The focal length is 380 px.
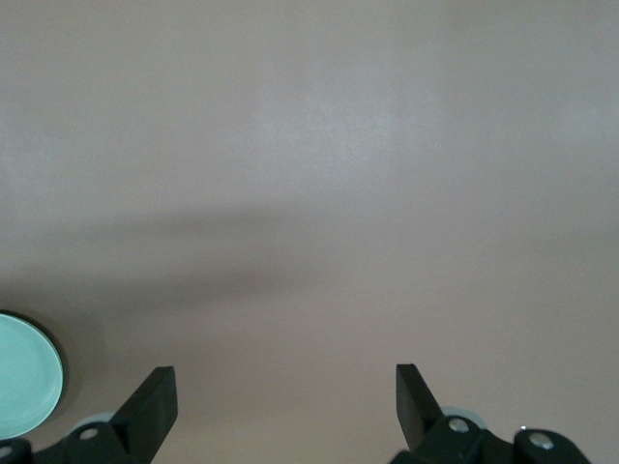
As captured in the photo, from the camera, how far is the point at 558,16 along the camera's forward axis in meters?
0.540

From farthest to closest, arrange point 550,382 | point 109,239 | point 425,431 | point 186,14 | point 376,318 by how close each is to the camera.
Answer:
point 550,382 → point 376,318 → point 109,239 → point 186,14 → point 425,431

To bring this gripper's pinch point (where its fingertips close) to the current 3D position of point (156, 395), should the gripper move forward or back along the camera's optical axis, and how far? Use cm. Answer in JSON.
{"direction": "back", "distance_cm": 3.4}

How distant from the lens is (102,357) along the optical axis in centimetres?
57.9

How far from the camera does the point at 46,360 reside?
1.839 feet

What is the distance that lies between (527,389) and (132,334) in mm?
669

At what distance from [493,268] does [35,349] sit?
0.722 m

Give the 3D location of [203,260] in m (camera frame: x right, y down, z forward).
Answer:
(-0.163, 0.041, 0.564)

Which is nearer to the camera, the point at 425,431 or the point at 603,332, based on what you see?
the point at 425,431

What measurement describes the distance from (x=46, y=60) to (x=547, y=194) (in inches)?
29.73

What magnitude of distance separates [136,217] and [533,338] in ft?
2.199

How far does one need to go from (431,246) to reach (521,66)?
11.68 inches

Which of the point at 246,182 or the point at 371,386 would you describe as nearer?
the point at 246,182

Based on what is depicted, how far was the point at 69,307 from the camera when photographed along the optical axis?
1.840 ft

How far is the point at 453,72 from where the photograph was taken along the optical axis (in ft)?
1.780

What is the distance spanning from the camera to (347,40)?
0.524m

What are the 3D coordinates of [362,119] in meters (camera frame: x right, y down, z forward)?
(0.073, -0.166, 0.545)

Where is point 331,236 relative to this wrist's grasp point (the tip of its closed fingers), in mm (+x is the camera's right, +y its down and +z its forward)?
(40, -55, 409)

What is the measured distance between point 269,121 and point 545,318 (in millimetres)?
556

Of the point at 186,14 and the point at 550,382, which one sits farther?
the point at 550,382

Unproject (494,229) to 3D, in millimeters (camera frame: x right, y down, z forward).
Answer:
(290, -6, 591)

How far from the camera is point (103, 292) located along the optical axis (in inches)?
22.07

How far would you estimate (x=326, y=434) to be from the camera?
63.3cm

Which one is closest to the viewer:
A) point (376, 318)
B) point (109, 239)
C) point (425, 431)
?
point (425, 431)

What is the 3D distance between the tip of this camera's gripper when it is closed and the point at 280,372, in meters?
0.475

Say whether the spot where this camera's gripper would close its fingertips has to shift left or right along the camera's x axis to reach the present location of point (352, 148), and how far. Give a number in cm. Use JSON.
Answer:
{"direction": "right", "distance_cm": 7.1}

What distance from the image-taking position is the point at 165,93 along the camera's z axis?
0.518m
